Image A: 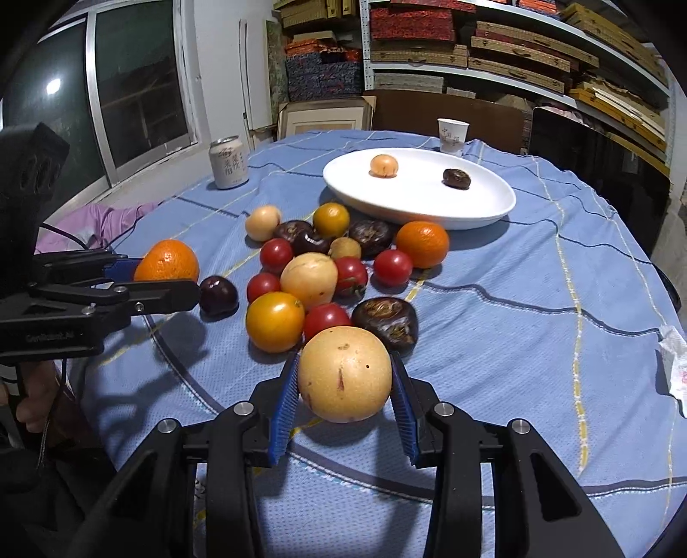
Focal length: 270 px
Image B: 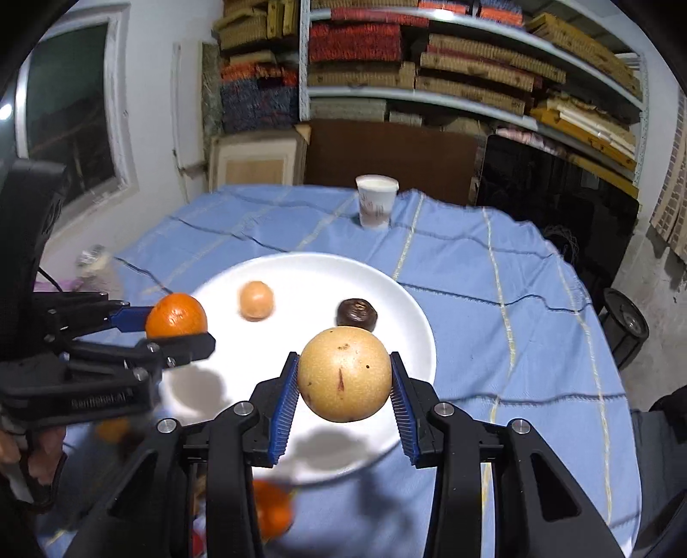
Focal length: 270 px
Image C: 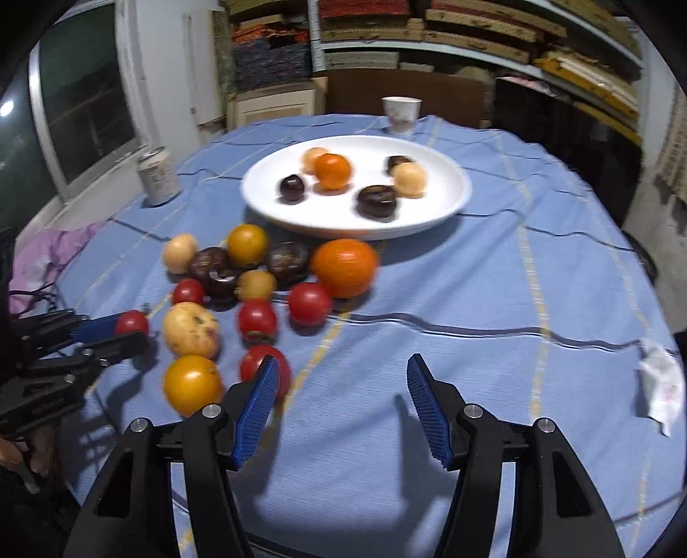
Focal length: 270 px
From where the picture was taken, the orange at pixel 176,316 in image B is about six inches away.
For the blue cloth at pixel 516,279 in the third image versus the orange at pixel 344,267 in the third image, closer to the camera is the orange.
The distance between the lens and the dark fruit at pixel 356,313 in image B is ten inches.
